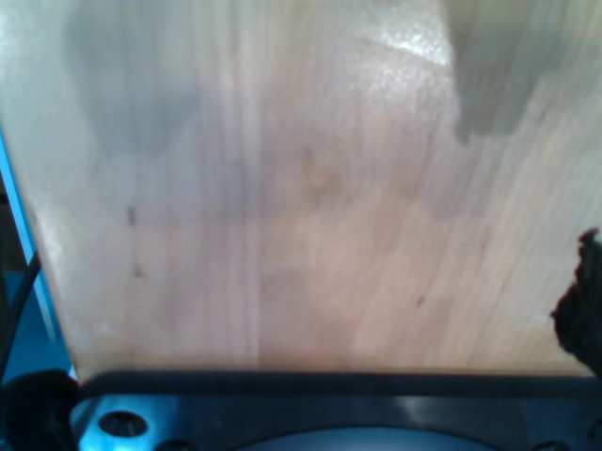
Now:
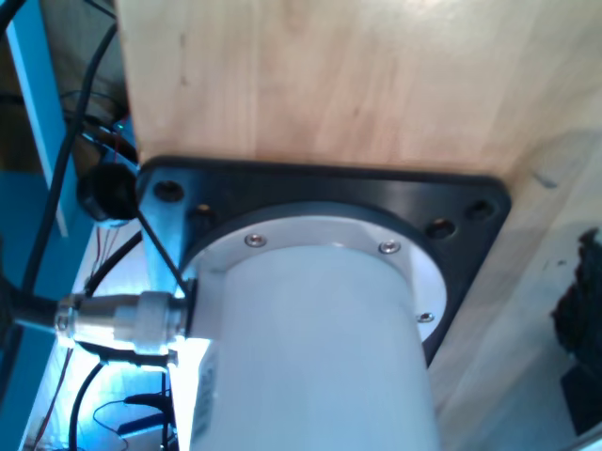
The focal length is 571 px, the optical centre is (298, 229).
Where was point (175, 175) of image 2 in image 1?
[132, 403]
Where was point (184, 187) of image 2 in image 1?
[148, 418]
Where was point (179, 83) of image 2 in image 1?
[130, 275]
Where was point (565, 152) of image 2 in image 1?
out of view
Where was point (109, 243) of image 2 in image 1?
hidden
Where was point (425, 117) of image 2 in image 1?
[531, 305]
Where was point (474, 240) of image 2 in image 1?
out of view
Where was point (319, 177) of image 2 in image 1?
[361, 396]
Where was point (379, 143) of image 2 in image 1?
[455, 341]
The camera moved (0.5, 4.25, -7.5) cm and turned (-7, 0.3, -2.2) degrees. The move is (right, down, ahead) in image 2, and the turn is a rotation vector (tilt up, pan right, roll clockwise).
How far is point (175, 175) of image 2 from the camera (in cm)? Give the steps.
In image 1: (132, 403)
Lens distortion: small
With the camera's turn undone = (132, 403) rotated by (7, -0.3, 2.2) degrees = (128, 323)
Shift in y = 323 - 175 = 148 px
Pixels from centre = 323 - 229 = 94 px
Depth = (focal length * move down - pixels from centre * move ahead) / shift = (571 * 4.25 - 94 * (-7.5)) / 148 = (2426.75 - (-705)) / 148 = 3131.75 / 148 = 21.2 cm
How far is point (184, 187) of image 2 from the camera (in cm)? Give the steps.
In image 1: (148, 418)
Lens distortion: small
With the camera's turn undone = (148, 418) rotated by (7, -0.3, 2.2) degrees = (144, 338)
Shift in y = 338 - 187 = 151 px
Pixels from centre = 338 - 229 = 109 px
Depth = (focal length * move down - pixels from centre * move ahead) / shift = (571 * 4.25 - 109 * (-7.5)) / 151 = (2426.75 - (-817.5)) / 151 = 3244.25 / 151 = 21.5 cm
